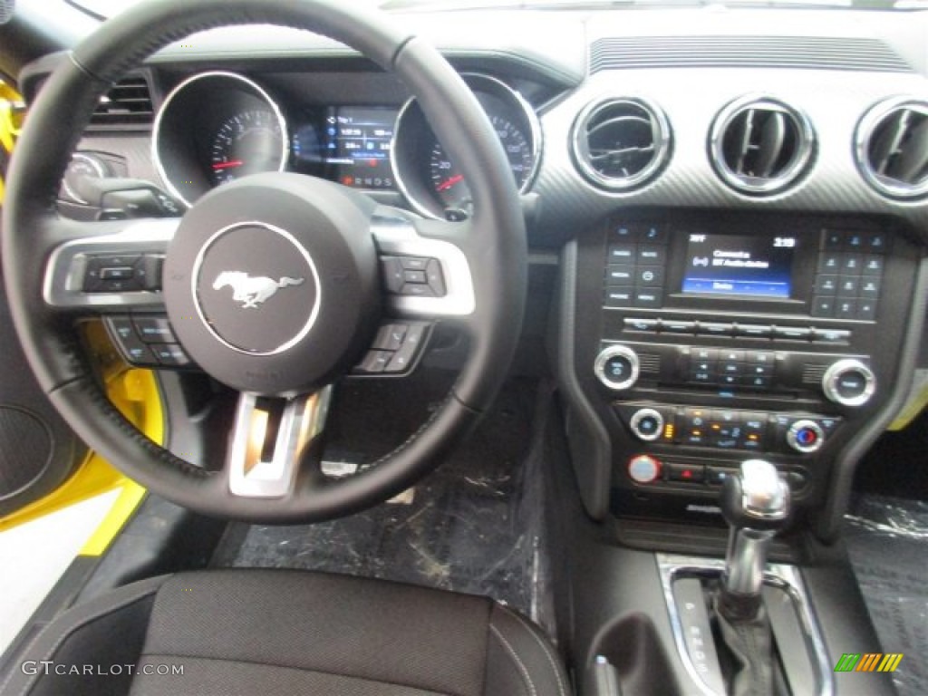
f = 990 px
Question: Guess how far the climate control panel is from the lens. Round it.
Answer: about 95 cm

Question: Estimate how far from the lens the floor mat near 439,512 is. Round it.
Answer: about 132 cm

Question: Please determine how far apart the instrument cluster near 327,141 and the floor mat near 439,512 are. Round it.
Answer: about 54 cm

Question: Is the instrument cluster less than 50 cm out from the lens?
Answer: no

